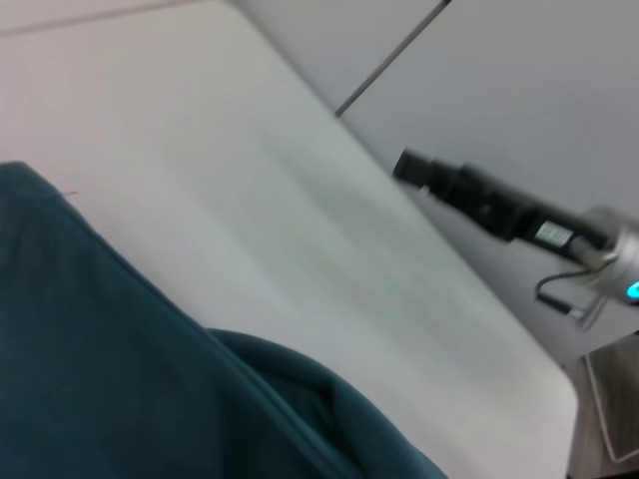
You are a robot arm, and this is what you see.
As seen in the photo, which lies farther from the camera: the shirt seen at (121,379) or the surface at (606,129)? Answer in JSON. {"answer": "surface at (606,129)"}
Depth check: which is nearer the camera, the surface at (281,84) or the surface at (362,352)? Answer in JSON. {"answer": "surface at (362,352)"}
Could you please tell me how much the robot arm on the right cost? Can't tell from the photo
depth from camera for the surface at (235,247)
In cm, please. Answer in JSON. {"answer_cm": 46}
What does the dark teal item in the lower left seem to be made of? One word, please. Fabric
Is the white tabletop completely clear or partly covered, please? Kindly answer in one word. Covered
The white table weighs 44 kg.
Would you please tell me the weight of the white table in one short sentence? The white table weighs 44 kg.
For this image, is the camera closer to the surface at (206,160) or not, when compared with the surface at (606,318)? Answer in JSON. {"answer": true}
